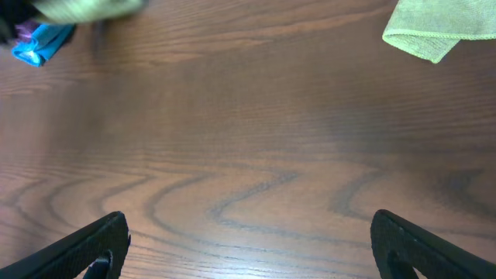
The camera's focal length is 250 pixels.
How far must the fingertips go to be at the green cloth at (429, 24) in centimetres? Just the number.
30.0

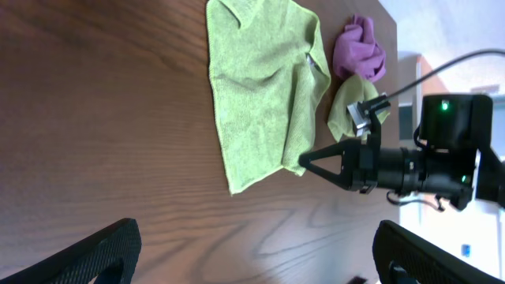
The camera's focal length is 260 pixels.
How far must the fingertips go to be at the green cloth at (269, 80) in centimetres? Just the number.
30.1

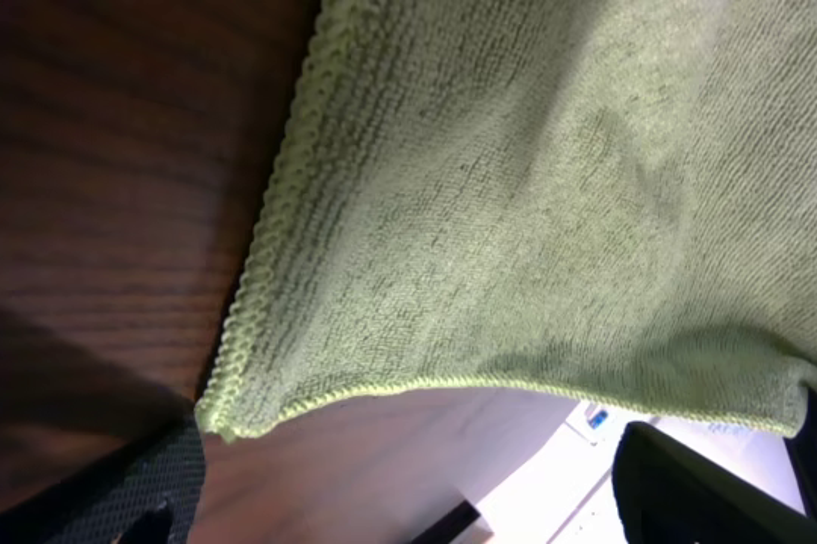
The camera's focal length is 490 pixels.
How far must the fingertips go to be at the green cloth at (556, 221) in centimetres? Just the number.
8.3

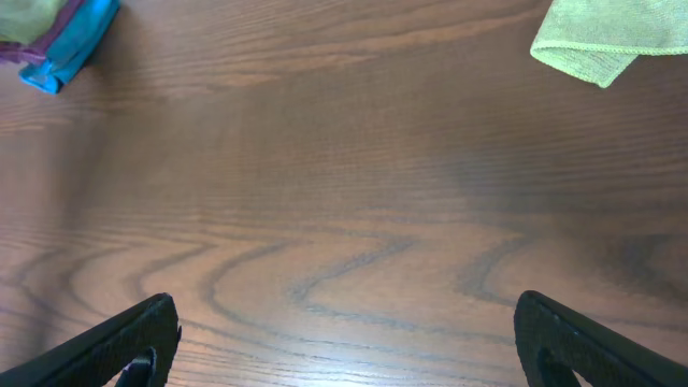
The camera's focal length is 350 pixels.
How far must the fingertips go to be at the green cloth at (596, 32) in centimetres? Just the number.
30.0

